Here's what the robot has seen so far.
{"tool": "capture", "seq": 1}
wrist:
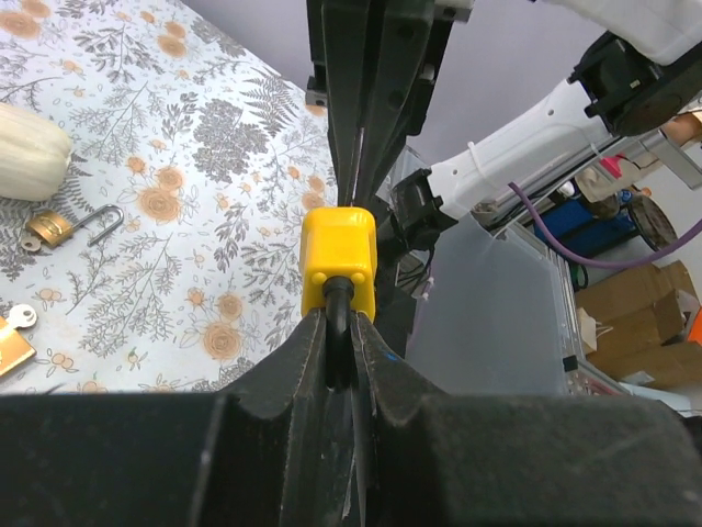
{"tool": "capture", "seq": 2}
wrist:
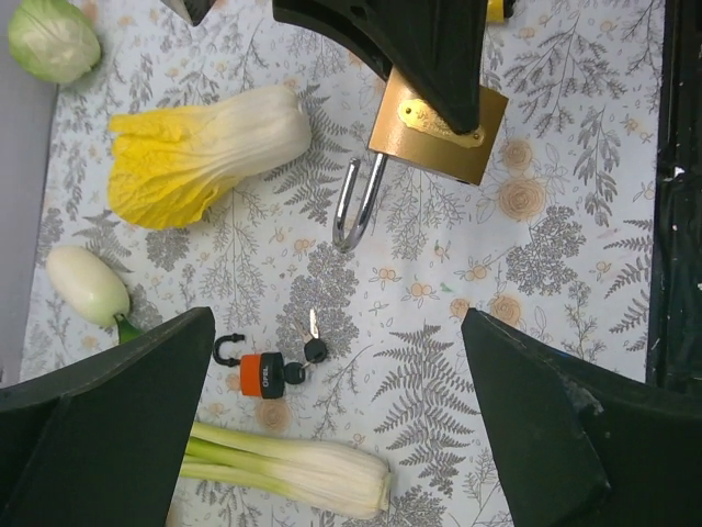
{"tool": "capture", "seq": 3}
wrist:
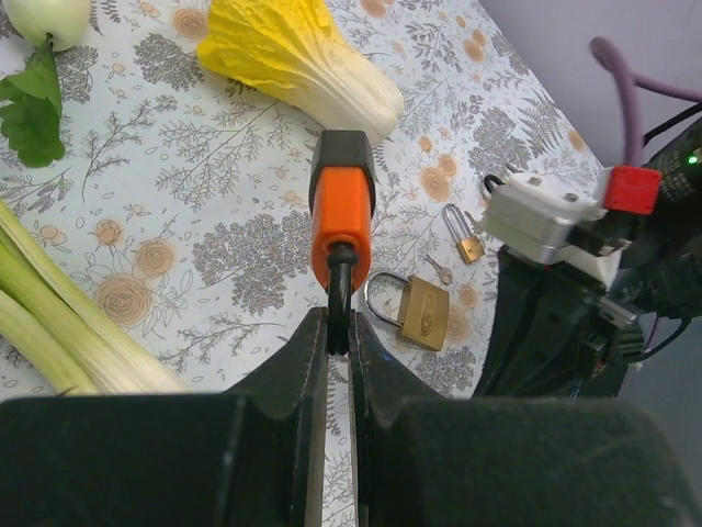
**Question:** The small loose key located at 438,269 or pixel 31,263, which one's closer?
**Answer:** Pixel 31,263

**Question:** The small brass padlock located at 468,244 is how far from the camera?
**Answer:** 50.8cm

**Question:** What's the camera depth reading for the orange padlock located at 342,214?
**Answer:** 13.1cm

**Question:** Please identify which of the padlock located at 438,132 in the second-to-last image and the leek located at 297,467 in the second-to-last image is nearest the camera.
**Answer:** The padlock

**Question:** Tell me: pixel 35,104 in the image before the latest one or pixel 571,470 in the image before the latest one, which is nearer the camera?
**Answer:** Pixel 571,470 in the image before the latest one

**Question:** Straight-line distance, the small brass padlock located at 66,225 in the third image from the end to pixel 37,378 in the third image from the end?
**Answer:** 14.3cm

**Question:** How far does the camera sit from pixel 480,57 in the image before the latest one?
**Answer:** 21.4cm

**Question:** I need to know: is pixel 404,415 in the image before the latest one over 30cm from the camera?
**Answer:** Yes

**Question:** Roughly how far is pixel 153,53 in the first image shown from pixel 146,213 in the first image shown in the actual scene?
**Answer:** 26.7cm

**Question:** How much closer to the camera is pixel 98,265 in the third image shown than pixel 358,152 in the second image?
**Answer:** 12.6cm

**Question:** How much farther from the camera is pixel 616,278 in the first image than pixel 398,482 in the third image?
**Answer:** 213.3cm

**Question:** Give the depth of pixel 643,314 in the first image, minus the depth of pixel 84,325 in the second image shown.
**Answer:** 139.9cm

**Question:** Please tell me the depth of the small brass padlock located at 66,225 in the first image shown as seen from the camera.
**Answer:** 40.5cm

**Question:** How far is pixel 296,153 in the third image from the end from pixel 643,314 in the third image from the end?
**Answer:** 195.7cm

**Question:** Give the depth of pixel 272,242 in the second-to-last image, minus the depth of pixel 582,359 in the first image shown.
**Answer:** -36.9cm

